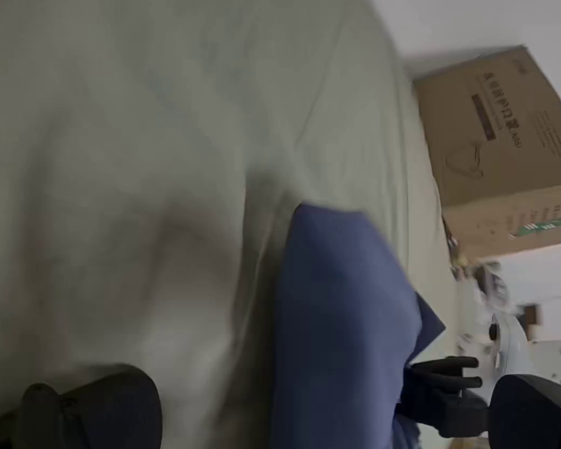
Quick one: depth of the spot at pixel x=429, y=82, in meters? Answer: 0.971 m
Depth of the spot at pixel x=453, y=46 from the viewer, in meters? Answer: 0.863 m
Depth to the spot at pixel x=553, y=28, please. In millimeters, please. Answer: 628 mm
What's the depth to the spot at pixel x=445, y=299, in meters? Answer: 0.576 m
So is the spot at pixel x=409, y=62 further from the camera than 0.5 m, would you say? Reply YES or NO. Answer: YES
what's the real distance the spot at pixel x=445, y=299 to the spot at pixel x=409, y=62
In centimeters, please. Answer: 89.1 cm
